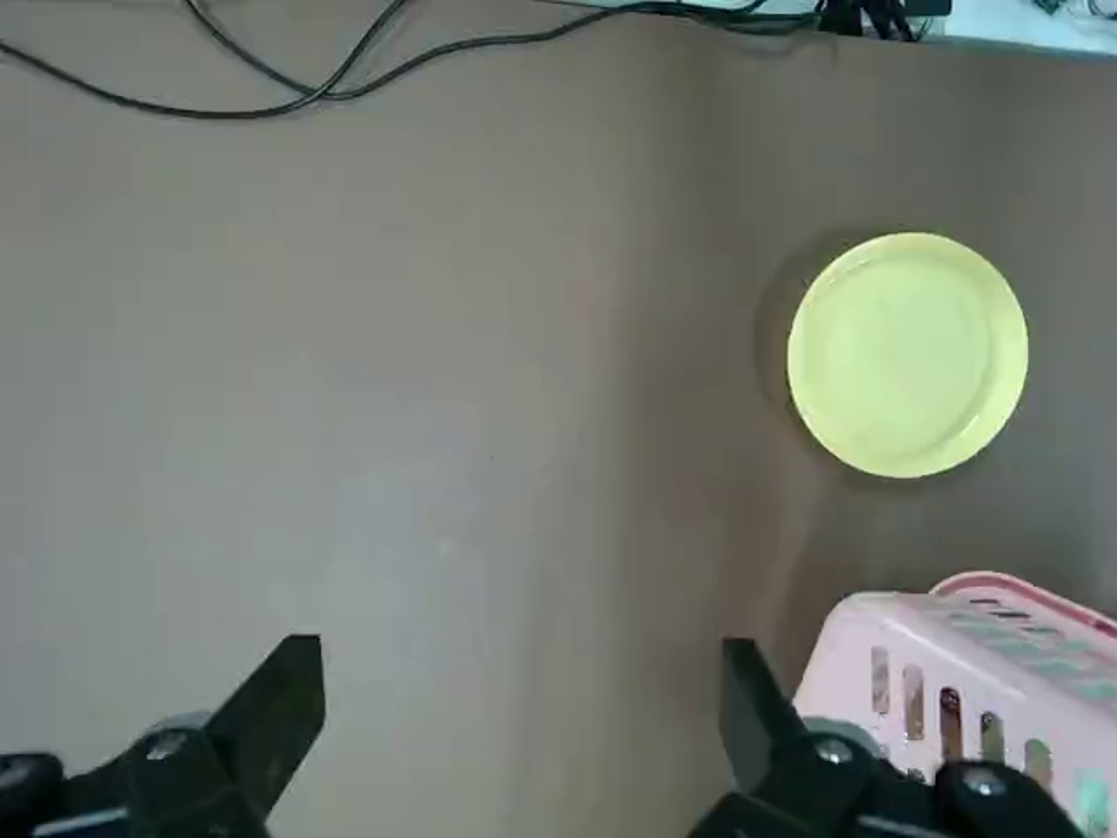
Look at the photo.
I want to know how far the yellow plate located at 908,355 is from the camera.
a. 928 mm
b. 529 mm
b
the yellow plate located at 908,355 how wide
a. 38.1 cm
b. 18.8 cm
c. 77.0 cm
b
